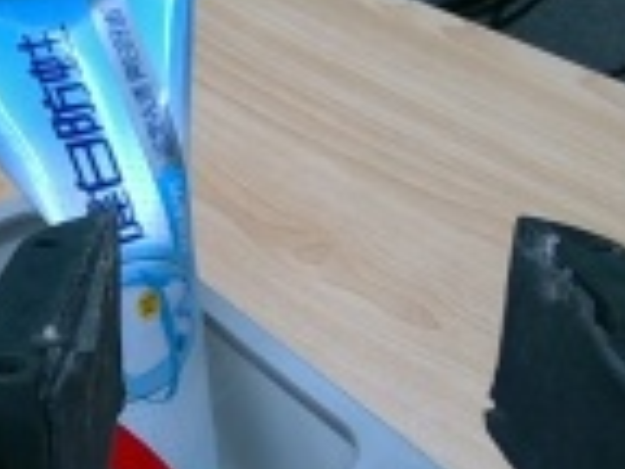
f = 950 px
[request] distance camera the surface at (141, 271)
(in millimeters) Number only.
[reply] 168
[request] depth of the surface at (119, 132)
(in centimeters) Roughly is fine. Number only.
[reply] 17
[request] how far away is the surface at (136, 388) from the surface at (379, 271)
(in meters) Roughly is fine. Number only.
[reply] 0.21
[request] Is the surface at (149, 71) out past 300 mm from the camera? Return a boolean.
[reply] False
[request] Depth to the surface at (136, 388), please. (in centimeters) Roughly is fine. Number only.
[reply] 17
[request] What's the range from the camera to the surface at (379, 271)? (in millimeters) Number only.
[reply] 366
